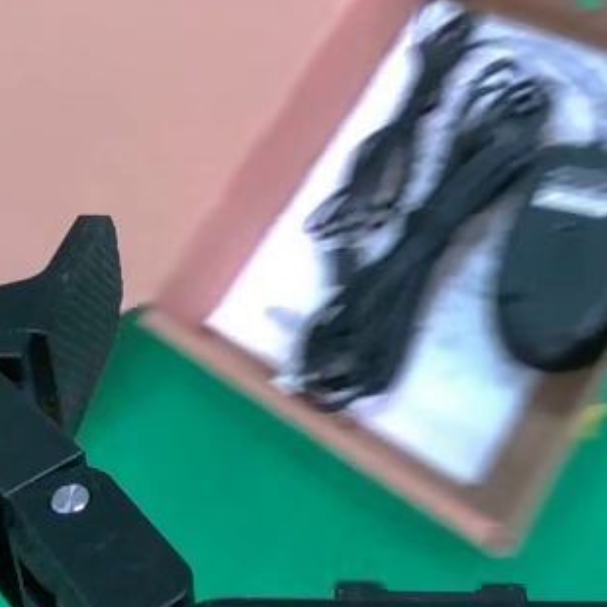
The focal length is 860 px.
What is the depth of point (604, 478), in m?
0.338
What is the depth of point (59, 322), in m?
0.126
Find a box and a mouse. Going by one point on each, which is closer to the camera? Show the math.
Box: at (118, 75), depth ≈ 41.5 cm
Mouse: at (580, 235), depth ≈ 35.4 cm
Depths: 35.4 < 41.5
Closer to the camera: mouse
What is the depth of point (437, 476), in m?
0.352
